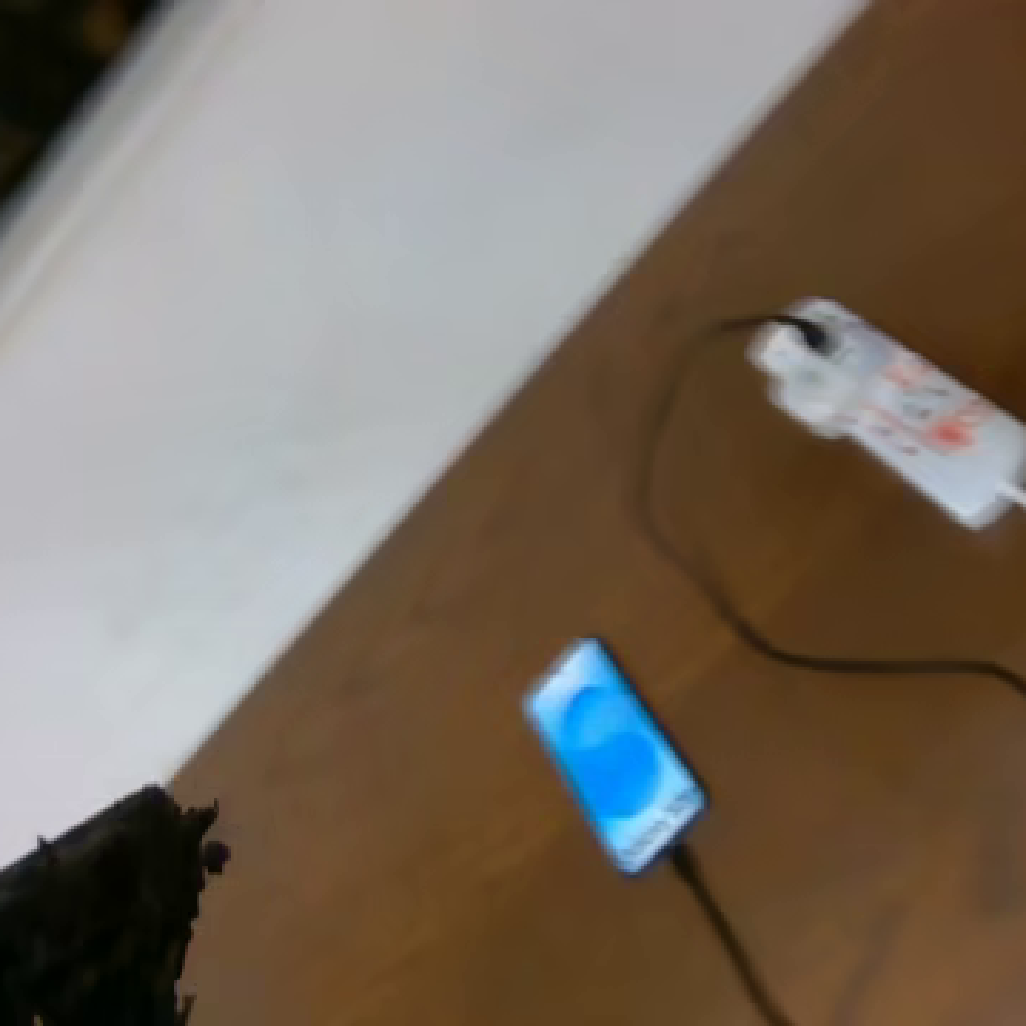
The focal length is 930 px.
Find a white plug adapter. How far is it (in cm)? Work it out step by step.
Position in the image: (853, 386)
Edges: (867, 448), (923, 359)
Apparent size = sqrt((923 - 867)^2 + (448 - 359)^2) = 105 px
Physical size ≈ 6.6 cm
Distance from the camera = focal length * physical size / apparent size = 930 * 6.6 / 105 = 58.5 cm
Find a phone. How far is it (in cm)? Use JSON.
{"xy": [634, 785], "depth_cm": 60.1}
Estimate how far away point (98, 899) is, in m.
0.079
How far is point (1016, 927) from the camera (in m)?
0.448
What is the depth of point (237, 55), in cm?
58.6
